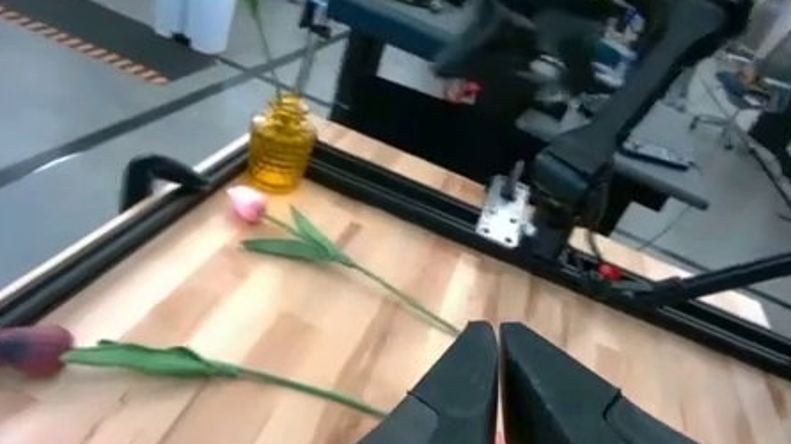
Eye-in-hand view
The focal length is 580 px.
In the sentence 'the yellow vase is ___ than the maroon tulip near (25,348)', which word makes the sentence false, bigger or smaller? smaller
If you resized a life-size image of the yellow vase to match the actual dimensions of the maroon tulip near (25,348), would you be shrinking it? yes
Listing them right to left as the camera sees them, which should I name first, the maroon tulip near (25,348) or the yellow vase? the yellow vase
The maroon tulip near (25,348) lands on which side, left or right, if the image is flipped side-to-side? right
